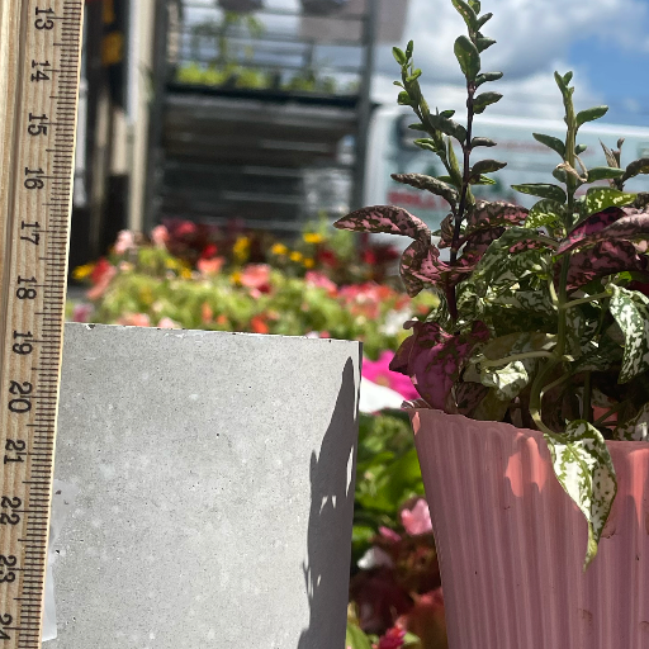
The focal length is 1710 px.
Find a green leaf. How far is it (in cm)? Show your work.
Pixel: (586, 477)
Endpoints: (573, 420), (588, 565)
Apparent size = √((588 - 573)² + (565 - 420)²) = 146 px
Actual size ≈ 2.9 cm
Distance = focal length × actual size / apparent size = 1710 × 2.9 / 146 = 34.0 cm
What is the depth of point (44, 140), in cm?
35.0
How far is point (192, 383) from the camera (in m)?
0.36
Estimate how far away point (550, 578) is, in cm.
36.6
